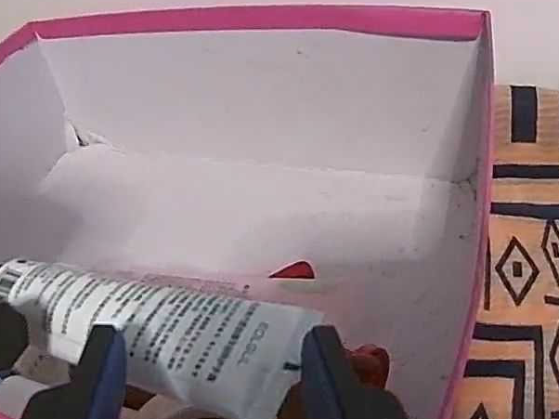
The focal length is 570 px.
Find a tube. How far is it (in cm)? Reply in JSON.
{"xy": [213, 351], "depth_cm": 12.2}
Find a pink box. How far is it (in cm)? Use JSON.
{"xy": [243, 141], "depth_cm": 35.4}
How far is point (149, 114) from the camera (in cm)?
37.5
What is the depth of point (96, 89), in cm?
38.1
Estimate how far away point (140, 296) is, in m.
0.138
